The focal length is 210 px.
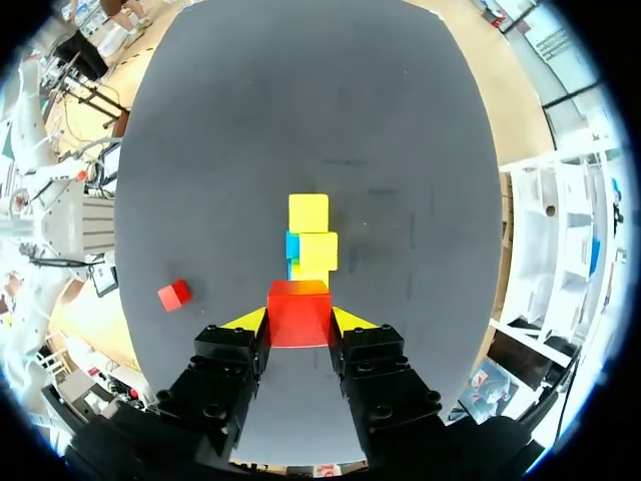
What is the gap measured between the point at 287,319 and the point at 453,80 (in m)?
0.461

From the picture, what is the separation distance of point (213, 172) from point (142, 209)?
0.134m

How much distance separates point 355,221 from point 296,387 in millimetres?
263

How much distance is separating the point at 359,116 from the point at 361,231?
15.6cm

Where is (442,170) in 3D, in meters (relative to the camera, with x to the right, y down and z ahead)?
(0.197, -0.092, 0.254)

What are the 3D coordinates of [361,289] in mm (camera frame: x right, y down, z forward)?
(69, 71, 259)

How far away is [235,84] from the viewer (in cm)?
24.3

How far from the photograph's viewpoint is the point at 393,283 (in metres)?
0.260

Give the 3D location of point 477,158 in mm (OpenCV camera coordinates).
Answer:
(286, -126, 254)

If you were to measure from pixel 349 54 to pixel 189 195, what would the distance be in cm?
32.4

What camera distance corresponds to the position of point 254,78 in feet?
0.796

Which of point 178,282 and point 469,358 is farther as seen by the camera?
point 469,358

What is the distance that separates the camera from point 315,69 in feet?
0.799

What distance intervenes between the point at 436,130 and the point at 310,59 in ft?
0.720

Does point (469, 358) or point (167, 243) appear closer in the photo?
point (167, 243)

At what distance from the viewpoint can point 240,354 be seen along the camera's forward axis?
6.6 centimetres

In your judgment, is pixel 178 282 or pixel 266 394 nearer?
pixel 178 282

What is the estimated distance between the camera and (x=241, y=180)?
0.250 metres

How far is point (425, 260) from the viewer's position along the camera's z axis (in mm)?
260

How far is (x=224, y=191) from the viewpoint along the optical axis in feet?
0.820

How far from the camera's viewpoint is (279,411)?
0.879ft
